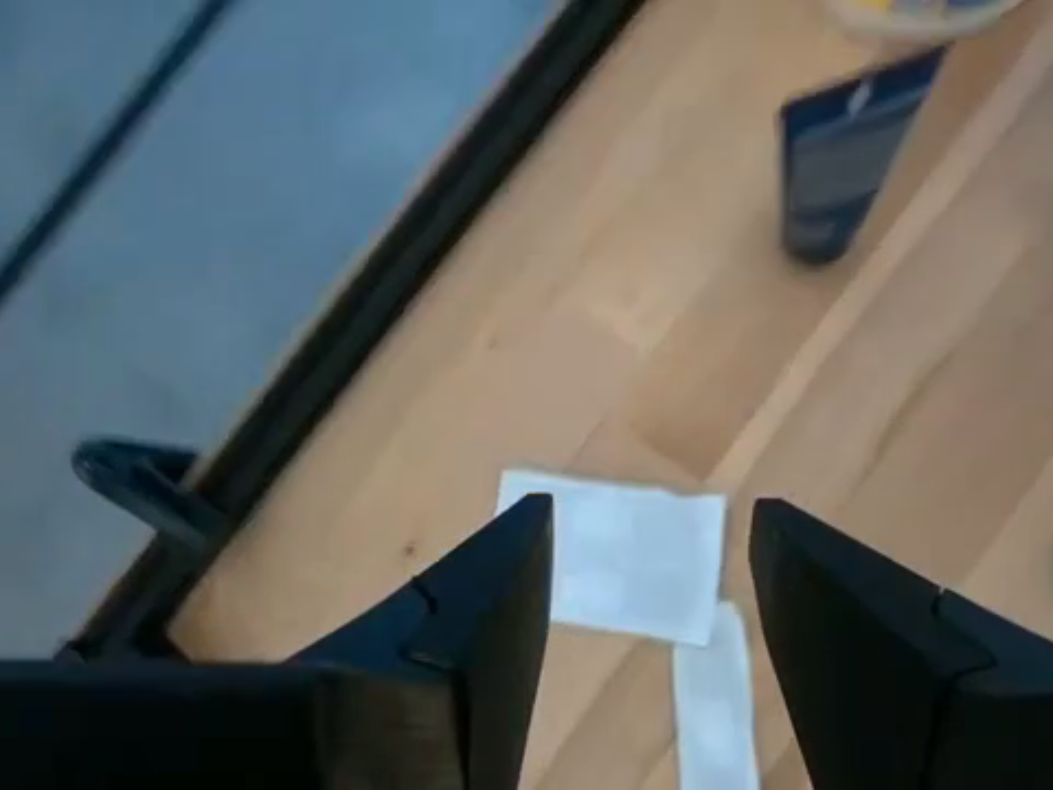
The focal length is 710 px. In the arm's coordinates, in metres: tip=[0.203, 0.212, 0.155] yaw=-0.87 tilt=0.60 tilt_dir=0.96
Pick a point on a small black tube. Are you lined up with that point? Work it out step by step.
Small black tube: pixel (850, 161)
Going straight down, the gripper lands at: (691, 551)
Gap right in the image ≈ 0.056 m
Gap up in the image ≈ 0.114 m
Image right, in the arm's axes = (cos(yaw), sin(yaw)) = (cos(-0.87), sin(-0.87)) = (0.645, -0.764)
Image up, in the arm's axes = (-sin(yaw), cos(yaw)) = (0.764, 0.645)
Move = gap right * image right + gap up * image up = 0.056 * (0.645, -0.764) + 0.114 * (0.764, 0.645) = (0.123, 0.031) m
Target = tip + move = (0.203, 0.212) + (0.123, 0.031) = (0.326, 0.243) m
Length of the move = sqrt(0.123^2 + 0.031^2) = 0.127 m
Lined up (within 0.02 m)? 0.127 >= 0.02, so no
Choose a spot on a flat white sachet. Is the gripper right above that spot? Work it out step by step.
Flat white sachet: pixel (632, 558)
Going straight down, the gripper lands at: (691, 551)
Gap right in the image ≈ -0.022 m
Gap up in the image ≈ -0.003 m
Image right, in the arm's axes = (cos(yaw), sin(yaw)) = (cos(-0.87), sin(-0.87)) = (0.645, -0.764)
Image up, in the arm's axes = (-sin(yaw), cos(yaw)) = (0.764, 0.645)
Move = gap right * image right + gap up * image up = -0.022 * (0.645, -0.764) + (-0.003) * (0.764, 0.645) = (-0.016, 0.015) m
Target = tip + move = (0.203, 0.212) + (-0.016, 0.015) = (0.187, 0.227) m
Length of the move = sqrt((-0.016)^2 + 0.015^2) = 0.022 m
Lined up (within 0.02 m)? 0.022 >= 0.02, so no
